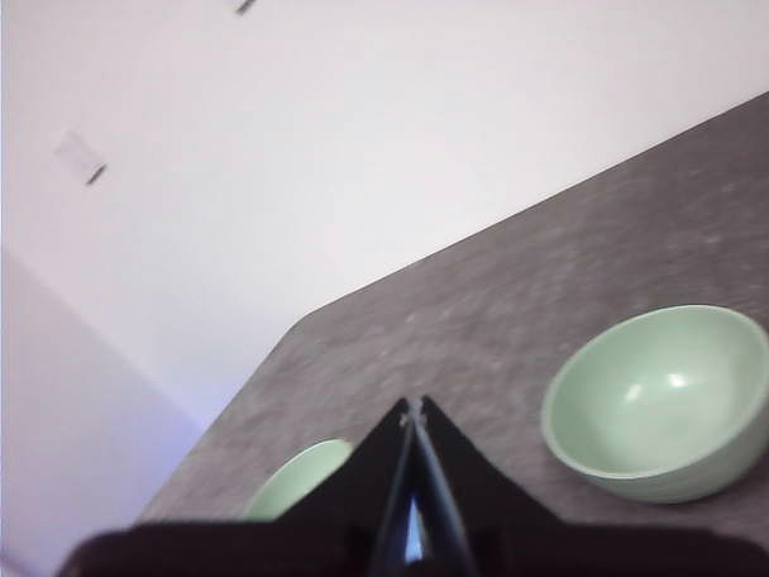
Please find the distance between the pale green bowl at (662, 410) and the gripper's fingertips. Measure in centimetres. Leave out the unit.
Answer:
31.0
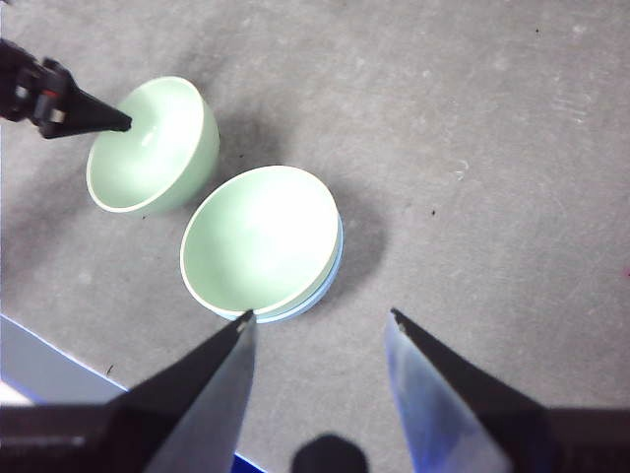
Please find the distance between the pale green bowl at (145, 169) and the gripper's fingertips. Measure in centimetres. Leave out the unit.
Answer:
39.6
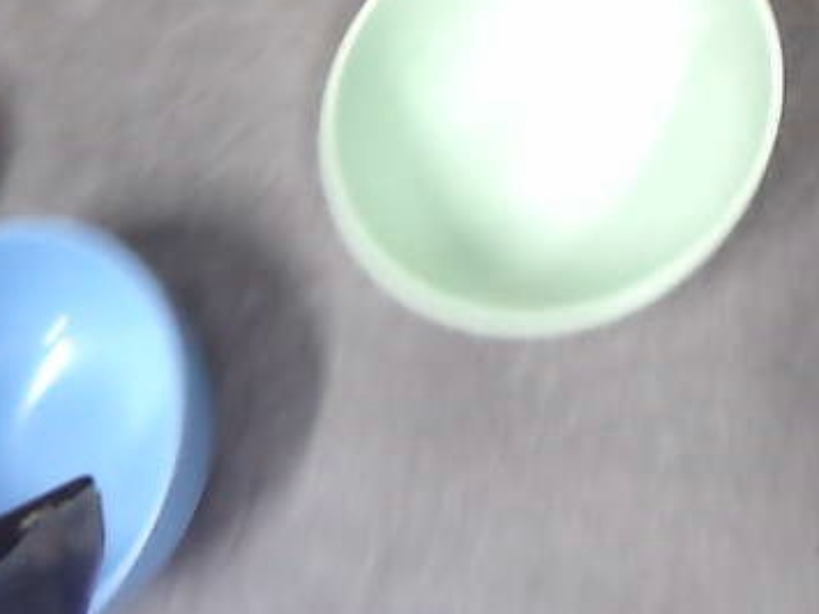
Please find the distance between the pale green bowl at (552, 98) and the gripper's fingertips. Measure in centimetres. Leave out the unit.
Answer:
24.8
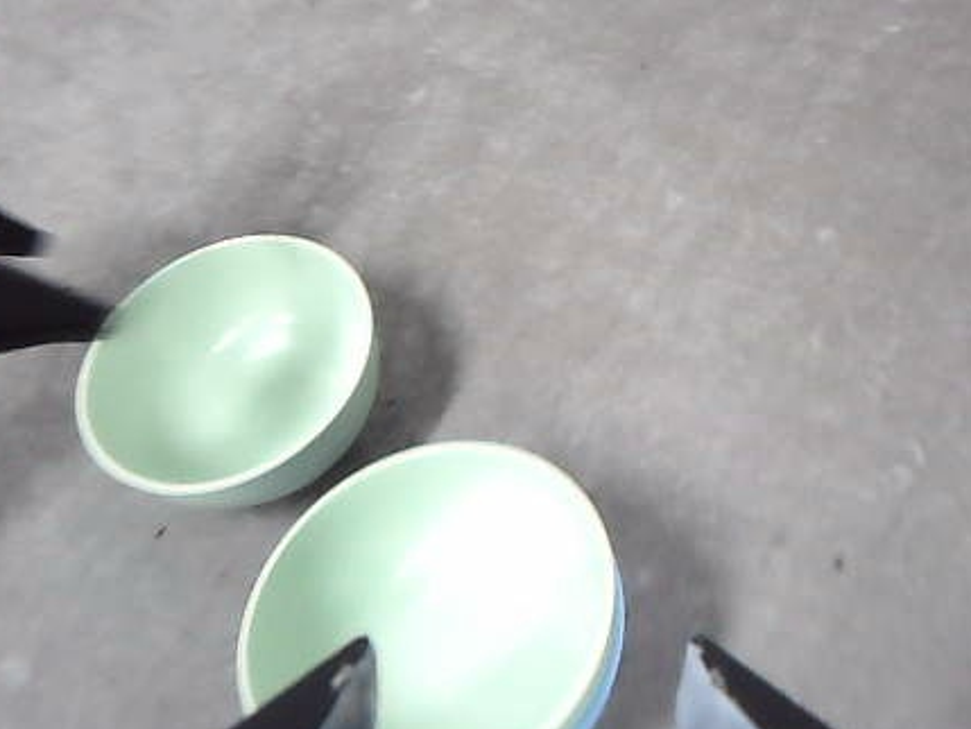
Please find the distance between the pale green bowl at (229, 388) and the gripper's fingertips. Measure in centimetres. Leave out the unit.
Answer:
39.9
